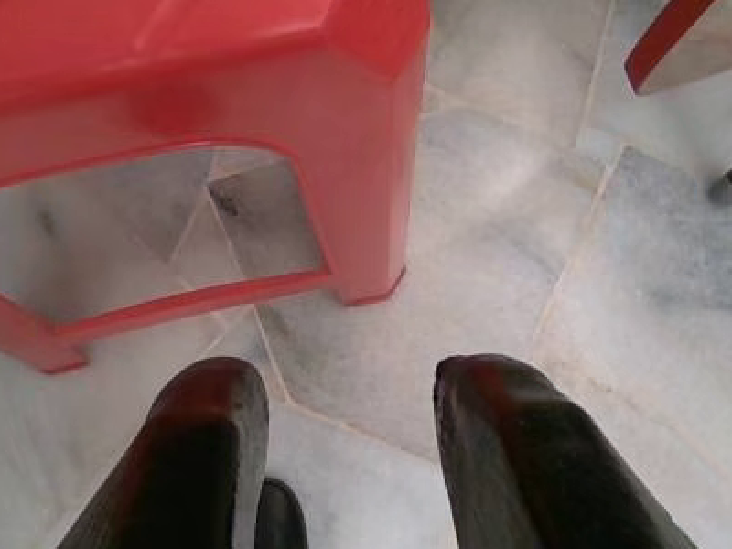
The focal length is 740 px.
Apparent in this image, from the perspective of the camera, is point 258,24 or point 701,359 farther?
point 701,359

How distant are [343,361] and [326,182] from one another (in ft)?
1.07

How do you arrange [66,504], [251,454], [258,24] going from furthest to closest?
[66,504] > [258,24] > [251,454]

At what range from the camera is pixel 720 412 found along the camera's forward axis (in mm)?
670

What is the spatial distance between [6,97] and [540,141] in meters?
0.55

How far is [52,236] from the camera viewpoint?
0.65m

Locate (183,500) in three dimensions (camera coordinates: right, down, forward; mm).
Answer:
(-16, 19, 61)

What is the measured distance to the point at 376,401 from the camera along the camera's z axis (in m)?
0.65

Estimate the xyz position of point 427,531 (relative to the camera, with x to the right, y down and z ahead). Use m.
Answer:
(0.051, 0.224, 0.631)

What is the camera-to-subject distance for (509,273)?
0.67 m

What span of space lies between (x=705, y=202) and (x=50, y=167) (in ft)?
2.00

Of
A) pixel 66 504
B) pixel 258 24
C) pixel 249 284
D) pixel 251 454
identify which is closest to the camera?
pixel 251 454

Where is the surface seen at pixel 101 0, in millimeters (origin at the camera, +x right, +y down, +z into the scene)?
(-81, -82, 222)

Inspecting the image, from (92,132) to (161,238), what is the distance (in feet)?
1.40

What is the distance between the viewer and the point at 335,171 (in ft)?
1.10

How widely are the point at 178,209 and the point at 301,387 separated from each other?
0.637ft

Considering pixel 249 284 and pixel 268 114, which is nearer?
pixel 268 114

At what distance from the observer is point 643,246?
2.251ft

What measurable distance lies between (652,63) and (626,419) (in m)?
0.36

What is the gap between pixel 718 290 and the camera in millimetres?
686

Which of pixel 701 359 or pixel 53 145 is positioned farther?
pixel 701 359

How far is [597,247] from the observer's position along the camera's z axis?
682 mm

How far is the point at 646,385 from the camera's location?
0.67 meters
